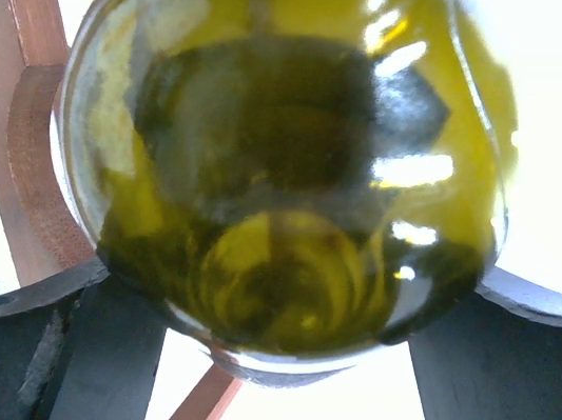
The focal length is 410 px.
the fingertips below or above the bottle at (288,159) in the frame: below
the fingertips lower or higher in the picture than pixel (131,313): higher
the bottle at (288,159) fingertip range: 0.083 m
